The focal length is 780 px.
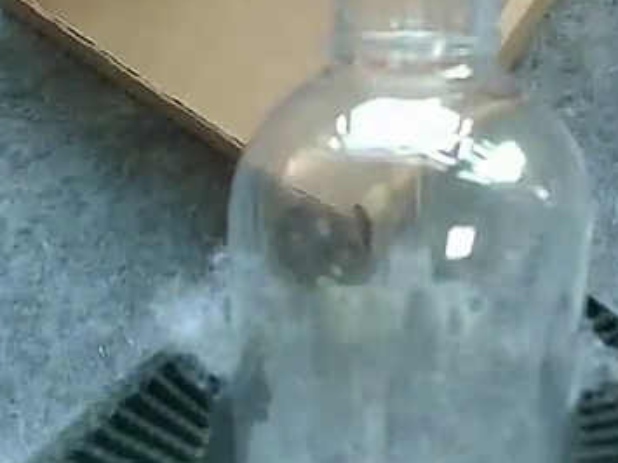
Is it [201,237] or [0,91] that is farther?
[0,91]

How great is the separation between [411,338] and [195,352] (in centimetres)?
3.2

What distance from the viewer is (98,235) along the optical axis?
0.229 m

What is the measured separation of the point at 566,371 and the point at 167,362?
5.6 cm

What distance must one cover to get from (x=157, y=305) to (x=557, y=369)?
5.35 inches

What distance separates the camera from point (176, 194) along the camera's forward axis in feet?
0.754

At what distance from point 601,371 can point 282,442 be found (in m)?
0.046

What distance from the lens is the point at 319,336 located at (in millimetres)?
110

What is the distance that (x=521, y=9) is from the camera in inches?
7.32

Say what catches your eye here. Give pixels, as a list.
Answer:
- uncapped bottle (403, 239)
- cardboard box (80, 30)

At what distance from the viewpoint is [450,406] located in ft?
0.356

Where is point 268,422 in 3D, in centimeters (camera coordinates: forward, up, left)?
(11.3, -2.7, 0.6)

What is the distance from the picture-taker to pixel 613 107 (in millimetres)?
221

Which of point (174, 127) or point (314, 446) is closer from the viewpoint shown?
point (314, 446)

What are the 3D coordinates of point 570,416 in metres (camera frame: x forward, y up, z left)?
(0.107, -0.025, -0.035)

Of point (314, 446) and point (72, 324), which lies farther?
point (72, 324)

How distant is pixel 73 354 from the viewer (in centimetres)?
22.0

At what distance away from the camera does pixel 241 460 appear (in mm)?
114
